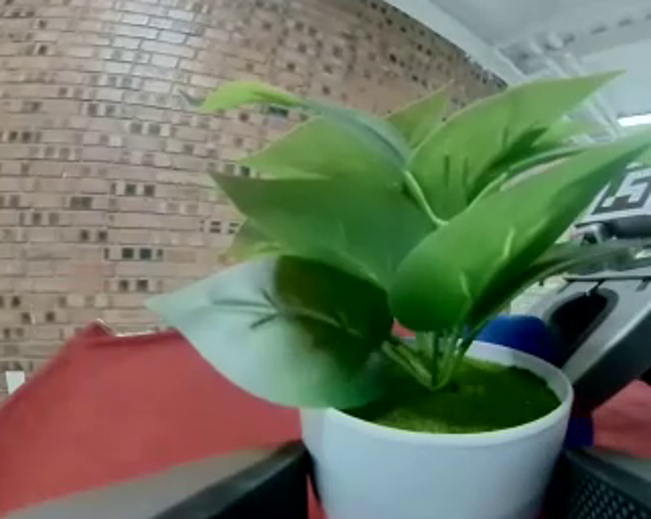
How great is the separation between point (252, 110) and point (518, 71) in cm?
241.6

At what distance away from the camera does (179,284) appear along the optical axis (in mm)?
1423

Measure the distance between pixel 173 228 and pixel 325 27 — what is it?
4.485ft

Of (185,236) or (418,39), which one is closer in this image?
(185,236)

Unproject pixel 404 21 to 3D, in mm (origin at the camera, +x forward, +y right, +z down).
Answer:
(1876, 423, -1680)

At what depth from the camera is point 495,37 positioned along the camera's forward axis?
7.650 ft

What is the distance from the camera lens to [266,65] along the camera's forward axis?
5.095ft

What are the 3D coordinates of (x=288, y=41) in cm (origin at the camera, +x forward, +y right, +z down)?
(159.0, -26.3, -117.1)

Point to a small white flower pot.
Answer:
(437, 485)

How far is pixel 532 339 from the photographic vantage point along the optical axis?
14.0cm

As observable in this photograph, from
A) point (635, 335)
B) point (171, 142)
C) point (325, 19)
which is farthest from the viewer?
point (325, 19)

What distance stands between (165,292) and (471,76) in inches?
99.47

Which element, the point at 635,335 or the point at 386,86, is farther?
the point at 386,86

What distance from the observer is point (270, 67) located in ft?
5.120

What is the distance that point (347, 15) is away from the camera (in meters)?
1.716

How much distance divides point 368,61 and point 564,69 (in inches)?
77.42

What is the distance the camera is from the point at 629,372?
0.332 feet

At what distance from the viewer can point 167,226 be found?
4.612 ft
